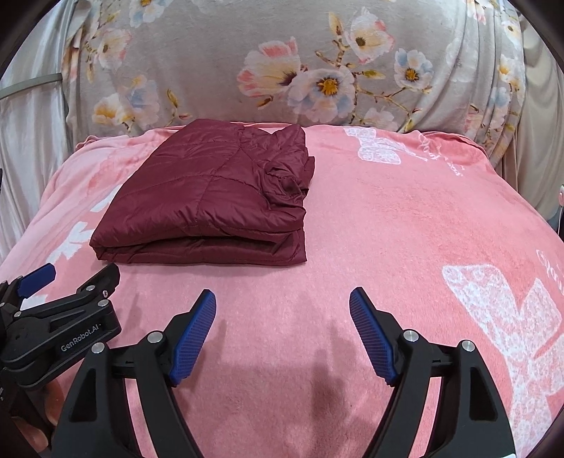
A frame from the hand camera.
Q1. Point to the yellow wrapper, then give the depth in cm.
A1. There isn't a yellow wrapper in this view.

